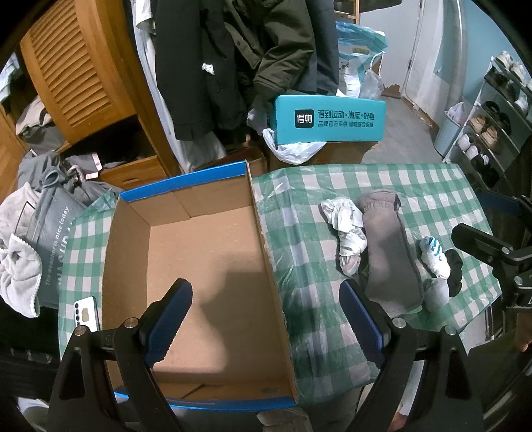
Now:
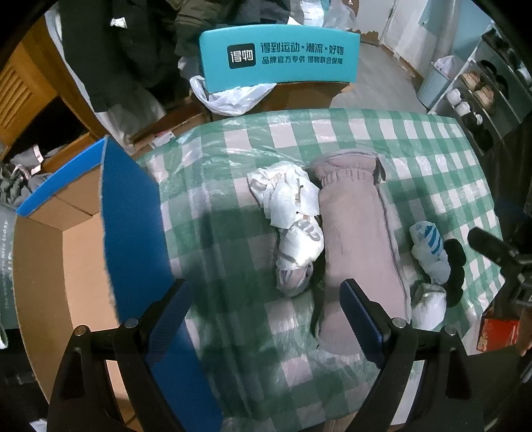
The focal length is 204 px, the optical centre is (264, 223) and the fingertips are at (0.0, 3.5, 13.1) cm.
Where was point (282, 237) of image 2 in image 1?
[343, 239]
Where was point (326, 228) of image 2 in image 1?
[368, 235]
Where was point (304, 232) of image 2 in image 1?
[356, 235]
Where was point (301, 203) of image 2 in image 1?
[353, 220]
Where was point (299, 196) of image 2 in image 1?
[352, 216]
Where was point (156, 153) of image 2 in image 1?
[253, 182]
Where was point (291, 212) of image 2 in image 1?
[349, 224]
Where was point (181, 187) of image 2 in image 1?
[274, 206]
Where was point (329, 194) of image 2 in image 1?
[368, 216]
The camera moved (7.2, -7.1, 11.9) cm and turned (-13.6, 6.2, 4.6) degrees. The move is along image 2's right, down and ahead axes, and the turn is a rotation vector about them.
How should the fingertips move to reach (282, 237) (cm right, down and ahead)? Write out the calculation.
Same point in image 1: (343, 239)
Lens distortion: small
Corrected for the turn = (343, 239) rotated by (13.6, -6.2, -4.6) degrees = (318, 185)
Parallax in y = 185 - 237 = -52 px
Pixels from centre = 185 - 223 = -38 px
Depth = (focal length × move down - pixels from centre × move ahead) / parallax = (204 × (-7.1) - (-38) × 11.9) / (-52) = (-1448.4 - (-452.2)) / (-52) = -996.2 / (-52) = 19.2 cm
Right of the camera = (x - centre x) × depth / focal length = (282 - 264) × 19.2 / 204 = 1.7 cm
Down from the camera = (y - centre y) × depth / focal length = (237 - 223) × 19.2 / 204 = 1.3 cm
From the fingertips = (right, down, depth) - fingertips = (1.7, 1.3, 19.2) - (0.0, 3.5, 13.1) = (1.7, -2.2, 6.1) cm
Between the fingers? no
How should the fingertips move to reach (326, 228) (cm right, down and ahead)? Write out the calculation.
Same point in image 1: (368, 235)
Lens distortion: small
Corrected for the turn = (368, 235) rotated by (13.6, -6.2, -4.6) degrees = (342, 179)
Parallax in y = 179 - 228 = -49 px
Pixels from centre = 179 - 223 = -44 px
Depth = (focal length × move down - pixels from centre × move ahead) / parallax = (204 × (-7.1) - (-44) × 11.9) / (-49) = (-1448.4 - (-523.6)) / (-49) = -924.8 / (-49) = 18.9 cm
Right of the camera ≈ 5.9 cm
Down from the camera ≈ 0.5 cm
From the fingertips = (right, down, depth) - fingertips = (5.9, 0.5, 18.9) - (0.0, 3.5, 13.1) = (5.9, -3.0, 5.8) cm
Between the fingers? no
